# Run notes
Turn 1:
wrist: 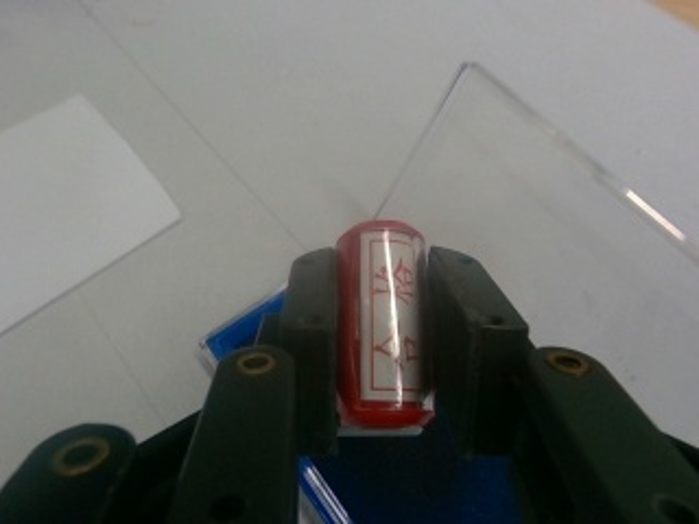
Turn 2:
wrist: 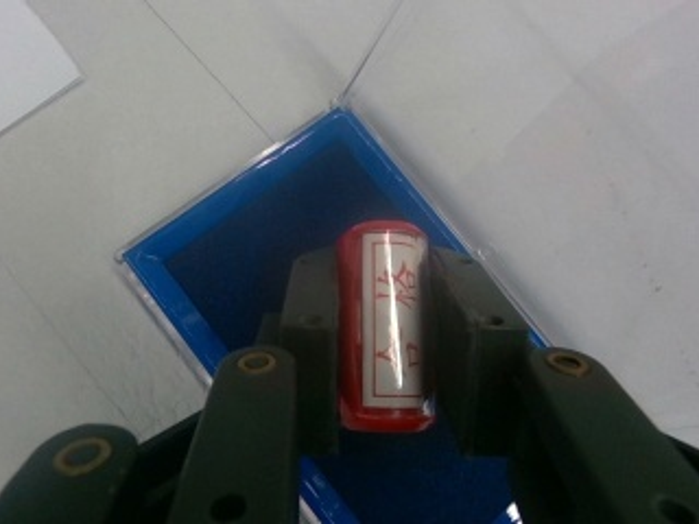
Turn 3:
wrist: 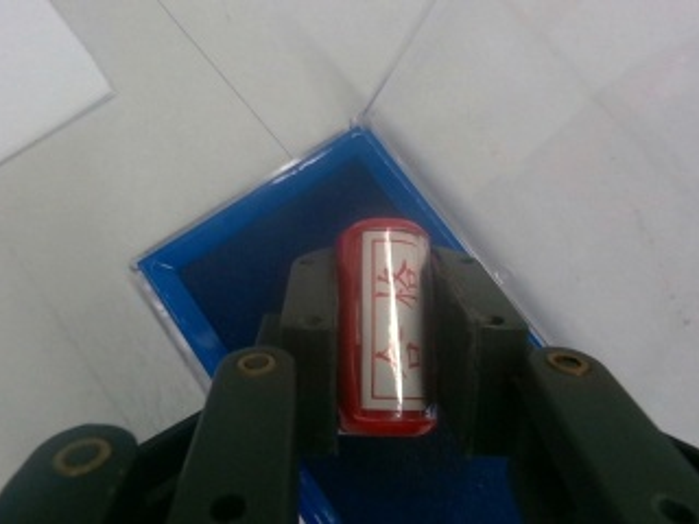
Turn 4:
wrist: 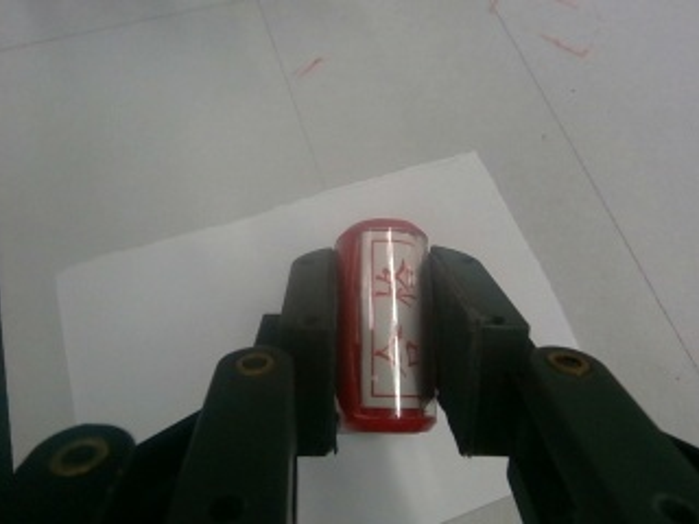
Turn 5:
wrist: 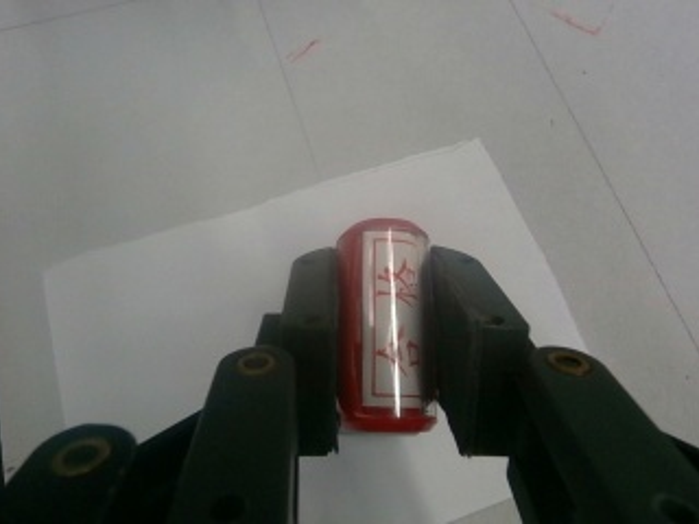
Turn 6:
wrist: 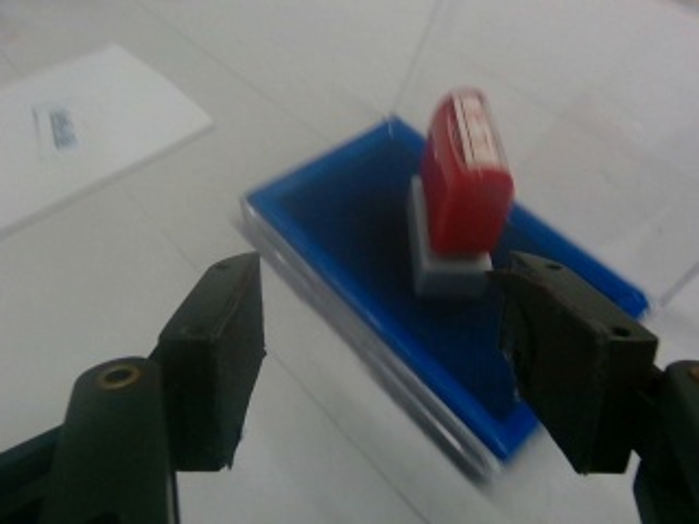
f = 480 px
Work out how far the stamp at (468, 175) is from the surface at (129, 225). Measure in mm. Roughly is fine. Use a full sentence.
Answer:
The real-world distance between the stamp at (468, 175) and the surface at (129, 225) is approximately 143 mm.
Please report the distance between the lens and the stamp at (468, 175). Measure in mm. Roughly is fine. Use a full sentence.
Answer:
The range from the camera to the stamp at (468, 175) is 136 mm.
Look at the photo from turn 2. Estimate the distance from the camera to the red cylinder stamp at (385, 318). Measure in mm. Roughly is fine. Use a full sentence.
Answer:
The distance from the camera to the red cylinder stamp at (385, 318) comes out to 89 mm.
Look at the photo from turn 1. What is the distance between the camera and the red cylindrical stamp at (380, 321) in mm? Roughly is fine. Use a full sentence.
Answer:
The red cylindrical stamp at (380, 321) sits 89 mm from the camera.
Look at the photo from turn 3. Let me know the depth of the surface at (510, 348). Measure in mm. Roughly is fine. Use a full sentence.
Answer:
The camera is separated from the surface at (510, 348) by 73 mm.
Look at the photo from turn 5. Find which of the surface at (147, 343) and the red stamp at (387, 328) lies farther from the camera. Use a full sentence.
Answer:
Out of the surface at (147, 343) and the red stamp at (387, 328), the one further from the camera is the surface at (147, 343).
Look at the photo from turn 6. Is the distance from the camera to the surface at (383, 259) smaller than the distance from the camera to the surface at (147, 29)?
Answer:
Yes.
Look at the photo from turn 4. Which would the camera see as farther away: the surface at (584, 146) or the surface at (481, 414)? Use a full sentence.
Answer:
Of the two, the surface at (584, 146) and the surface at (481, 414), the farther is the surface at (584, 146).
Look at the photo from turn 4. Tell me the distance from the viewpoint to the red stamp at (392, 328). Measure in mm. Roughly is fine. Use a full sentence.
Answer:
The camera is separated from the red stamp at (392, 328) by 88 mm.
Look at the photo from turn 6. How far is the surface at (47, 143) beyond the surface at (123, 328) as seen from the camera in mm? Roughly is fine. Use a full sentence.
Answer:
The front-to-back separation from the surface at (123, 328) back to the surface at (47, 143) is 56 mm.
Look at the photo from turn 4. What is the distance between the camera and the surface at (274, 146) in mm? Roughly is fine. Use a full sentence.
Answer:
Measured from the camera, the surface at (274, 146) is 165 mm away.
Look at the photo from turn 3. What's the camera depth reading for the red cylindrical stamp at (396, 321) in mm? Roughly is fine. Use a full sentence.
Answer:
Looking through the camera, the red cylindrical stamp at (396, 321) is about 88 mm away.
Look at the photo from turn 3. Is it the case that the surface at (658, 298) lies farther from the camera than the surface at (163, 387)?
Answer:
Yes.
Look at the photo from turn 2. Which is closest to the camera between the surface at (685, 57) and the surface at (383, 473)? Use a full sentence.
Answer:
Between the surface at (685, 57) and the surface at (383, 473), the one more in the foreground is the surface at (383, 473).
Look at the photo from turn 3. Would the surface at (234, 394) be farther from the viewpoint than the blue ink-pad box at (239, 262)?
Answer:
No.
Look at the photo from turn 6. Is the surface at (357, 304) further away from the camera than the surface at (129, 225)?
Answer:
No.
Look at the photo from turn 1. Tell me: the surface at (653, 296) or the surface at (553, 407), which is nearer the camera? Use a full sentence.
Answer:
Between the surface at (553, 407) and the surface at (653, 296), the nearer to the camera turns out to be the surface at (553, 407).
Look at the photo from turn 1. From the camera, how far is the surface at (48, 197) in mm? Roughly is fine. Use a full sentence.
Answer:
The camera is separated from the surface at (48, 197) by 227 mm.
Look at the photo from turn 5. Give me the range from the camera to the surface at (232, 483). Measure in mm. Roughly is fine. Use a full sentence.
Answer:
The distance between the lens and the surface at (232, 483) is 49 mm.
